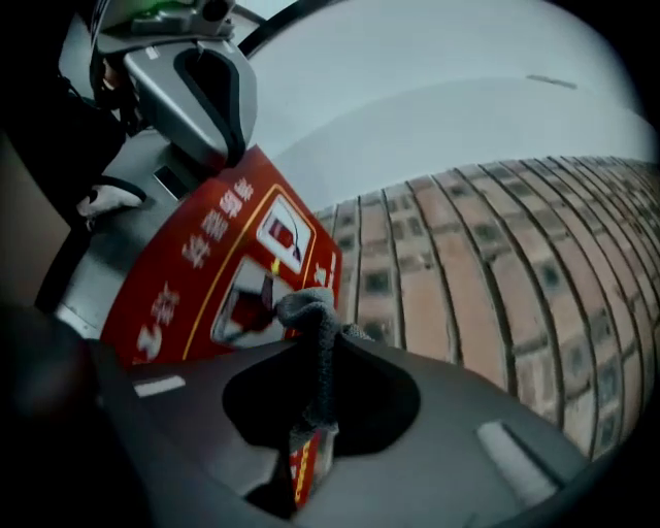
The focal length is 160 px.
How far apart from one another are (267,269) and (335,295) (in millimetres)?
110

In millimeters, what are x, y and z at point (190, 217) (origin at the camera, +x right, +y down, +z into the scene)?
(-85, -26, 76)

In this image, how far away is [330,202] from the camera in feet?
1.330

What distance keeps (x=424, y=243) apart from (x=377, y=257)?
0.074m

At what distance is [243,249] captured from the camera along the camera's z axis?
0.357ft

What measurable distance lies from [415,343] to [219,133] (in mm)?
242

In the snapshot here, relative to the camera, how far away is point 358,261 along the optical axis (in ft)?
0.835

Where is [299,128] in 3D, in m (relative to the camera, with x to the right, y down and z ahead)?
(-0.085, -0.390, 0.380)

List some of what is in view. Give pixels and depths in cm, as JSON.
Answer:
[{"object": "brick wall", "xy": [463, 278], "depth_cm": 15.4}, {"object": "grey cloth", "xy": [309, 314], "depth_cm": 10.8}, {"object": "red fire extinguisher box", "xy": [192, 272], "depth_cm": 7.4}]

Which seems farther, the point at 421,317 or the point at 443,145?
the point at 443,145

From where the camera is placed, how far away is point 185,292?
0.224 feet

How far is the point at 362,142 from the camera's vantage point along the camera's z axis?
0.937 feet

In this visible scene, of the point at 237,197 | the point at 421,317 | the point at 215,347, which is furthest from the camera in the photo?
the point at 421,317

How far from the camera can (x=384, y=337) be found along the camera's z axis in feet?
0.547

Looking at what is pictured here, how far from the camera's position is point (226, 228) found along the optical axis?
9.8 centimetres

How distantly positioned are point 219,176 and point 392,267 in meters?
0.225

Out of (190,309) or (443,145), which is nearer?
(190,309)

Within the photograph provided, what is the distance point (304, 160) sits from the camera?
33.3 centimetres
